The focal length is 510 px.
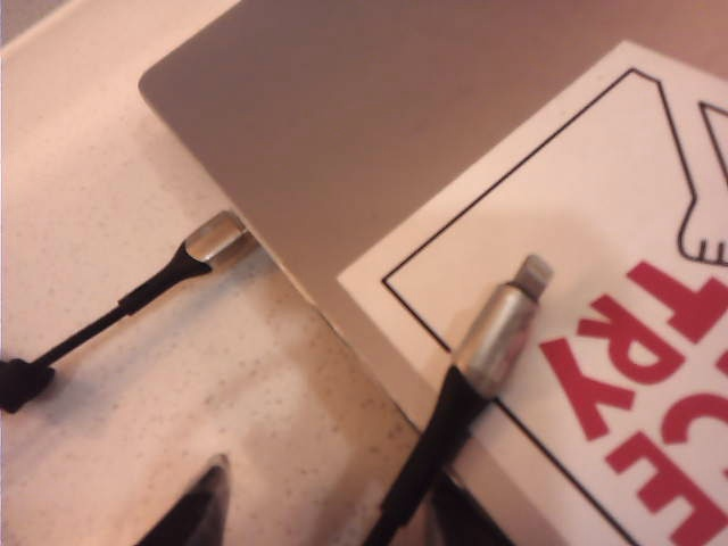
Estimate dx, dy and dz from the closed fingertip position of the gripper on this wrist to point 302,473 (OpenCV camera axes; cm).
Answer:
(-0.7, 0.8, 2.4)

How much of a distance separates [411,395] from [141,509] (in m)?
0.078

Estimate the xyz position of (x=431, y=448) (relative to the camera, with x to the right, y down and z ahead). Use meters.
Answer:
(0.010, 0.029, 0.087)

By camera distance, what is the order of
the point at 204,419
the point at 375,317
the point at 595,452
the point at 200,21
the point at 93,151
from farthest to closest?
the point at 200,21, the point at 93,151, the point at 204,419, the point at 375,317, the point at 595,452

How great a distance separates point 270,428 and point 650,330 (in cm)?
8.7

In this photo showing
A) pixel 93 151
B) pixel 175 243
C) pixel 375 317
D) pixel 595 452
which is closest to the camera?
pixel 595 452

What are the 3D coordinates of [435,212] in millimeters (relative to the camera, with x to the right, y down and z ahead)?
(14, -14, 118)

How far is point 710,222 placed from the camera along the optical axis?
0.097 m

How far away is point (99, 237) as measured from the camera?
185 millimetres

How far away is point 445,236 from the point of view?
0.373 feet

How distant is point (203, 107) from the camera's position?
0.169 metres

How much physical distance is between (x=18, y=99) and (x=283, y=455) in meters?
0.246

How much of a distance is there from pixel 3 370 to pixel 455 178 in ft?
0.444

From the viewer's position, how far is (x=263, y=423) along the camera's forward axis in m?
0.128

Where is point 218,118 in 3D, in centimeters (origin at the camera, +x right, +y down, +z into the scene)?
(-4.9, -4.9, 16.3)

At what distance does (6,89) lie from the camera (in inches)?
10.67

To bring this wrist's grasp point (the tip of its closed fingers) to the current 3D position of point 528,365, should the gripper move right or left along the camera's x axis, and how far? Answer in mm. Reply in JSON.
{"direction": "right", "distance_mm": 37}

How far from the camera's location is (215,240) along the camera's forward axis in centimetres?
14.7

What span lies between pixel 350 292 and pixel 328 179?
0.036 metres

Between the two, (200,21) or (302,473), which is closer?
(302,473)

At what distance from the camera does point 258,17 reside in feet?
0.611

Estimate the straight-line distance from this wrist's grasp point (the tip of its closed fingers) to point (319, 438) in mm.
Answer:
27

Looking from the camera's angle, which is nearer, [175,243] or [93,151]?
[175,243]

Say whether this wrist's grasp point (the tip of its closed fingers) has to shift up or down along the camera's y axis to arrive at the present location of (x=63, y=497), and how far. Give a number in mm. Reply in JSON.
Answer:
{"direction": "down", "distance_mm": 20}

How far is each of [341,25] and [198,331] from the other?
10.6 cm

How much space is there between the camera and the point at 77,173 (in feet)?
0.689

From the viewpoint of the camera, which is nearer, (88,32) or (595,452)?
(595,452)
